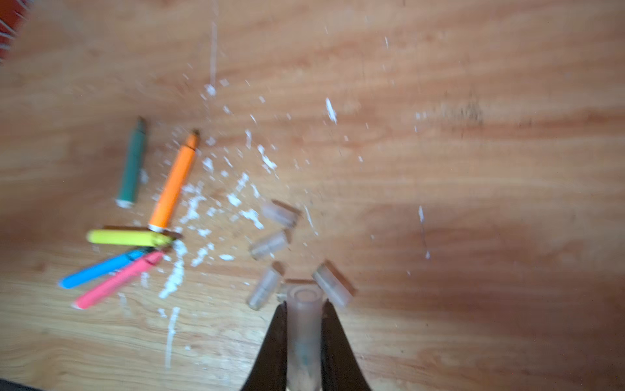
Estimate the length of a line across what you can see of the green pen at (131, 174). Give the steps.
Actual span ~ 12.5 cm
Edge pixels: (124, 208), (144, 119)
Apparent span = sqrt((144 - 124)**2 + (208 - 119)**2) = 91 px
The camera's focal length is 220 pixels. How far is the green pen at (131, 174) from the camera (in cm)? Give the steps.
Depth = focal length * actual span / apparent span = 220 * 12.5 / 91 = 30.2 cm
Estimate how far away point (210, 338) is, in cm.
21.1
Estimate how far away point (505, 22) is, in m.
0.231
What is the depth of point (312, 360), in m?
0.064
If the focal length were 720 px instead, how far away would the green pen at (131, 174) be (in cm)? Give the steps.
Depth = focal length * actual span / apparent span = 720 * 12.5 / 91 = 98.9 cm
